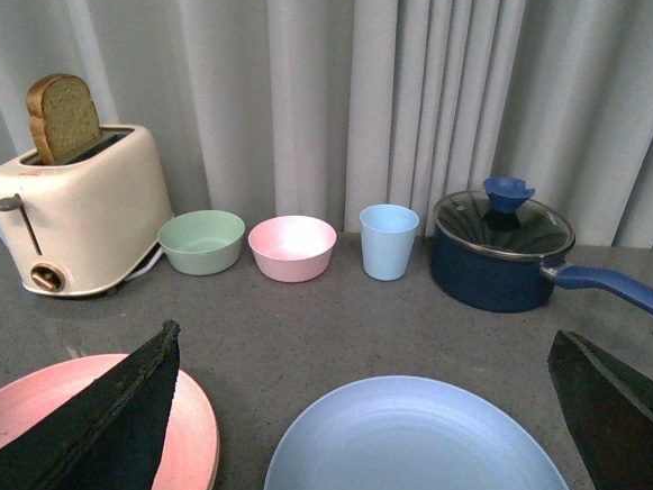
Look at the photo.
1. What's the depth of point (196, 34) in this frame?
From the lens, point (196, 34) is about 55.9 centimetres away.
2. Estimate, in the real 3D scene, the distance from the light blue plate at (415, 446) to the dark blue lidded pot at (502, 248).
As the crow flies, the light blue plate at (415, 446) to the dark blue lidded pot at (502, 248) is 24.1 centimetres.
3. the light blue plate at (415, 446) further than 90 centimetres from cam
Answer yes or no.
no
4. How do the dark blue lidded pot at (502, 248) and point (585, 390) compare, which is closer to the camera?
Comparing the dark blue lidded pot at (502, 248) with point (585, 390), the nearer to the camera is point (585, 390).
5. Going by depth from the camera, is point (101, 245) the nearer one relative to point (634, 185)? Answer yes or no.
yes
